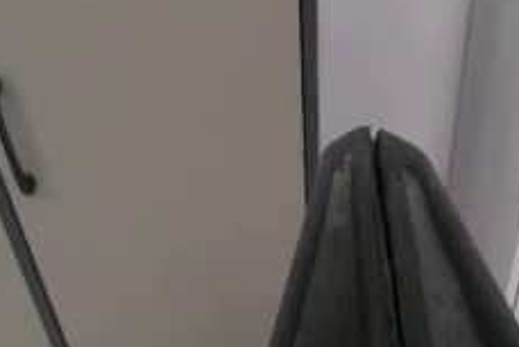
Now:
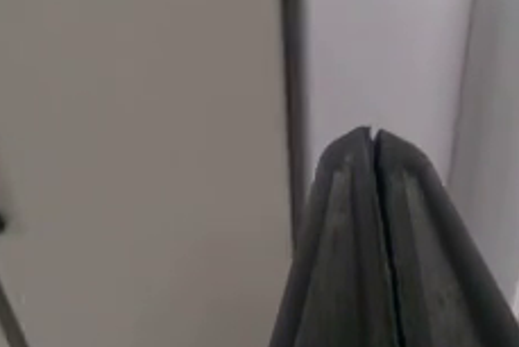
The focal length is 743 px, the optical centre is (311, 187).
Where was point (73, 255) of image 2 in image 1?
[99, 216]
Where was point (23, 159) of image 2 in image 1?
[55, 123]
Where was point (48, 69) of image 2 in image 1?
[81, 35]
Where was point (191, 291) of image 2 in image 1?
[209, 252]
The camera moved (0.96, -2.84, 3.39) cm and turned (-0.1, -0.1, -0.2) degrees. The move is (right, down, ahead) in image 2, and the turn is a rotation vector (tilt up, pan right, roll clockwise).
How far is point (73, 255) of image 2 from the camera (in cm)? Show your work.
In image 1: (99, 216)
Lens distortion: small
Without the rotation = (99, 216) rotated by (0.1, 0.1, 0.2) degrees = (100, 214)
Disparity in y = 214 - 255 = -41 px
Pixels from centre = 214 - 187 = 27 px
Depth = (focal length · move down - pixels from centre · move ahead) / disparity = (743 · (-2.84) - 27 · 3.39) / (-41) = (-2110.12 - 91.53) / (-41) = -2201.65 / (-41) = 53.7 cm
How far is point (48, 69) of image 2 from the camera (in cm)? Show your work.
In image 1: (81, 35)
Lens distortion: small
Without the rotation = (81, 35) rotated by (0.1, 0.1, 0.2) degrees = (83, 33)
Disparity in y = 33 - 69 = -36 px
Pixels from centre = 33 - 187 = -154 px
Depth = (focal length · move down - pixels from centre · move ahead) / disparity = (743 · (-2.84) - (-154) · 3.39) / (-36) = (-2110.12 - (-522.06)) / (-36) = -1588.06 / (-36) = 44.1 cm
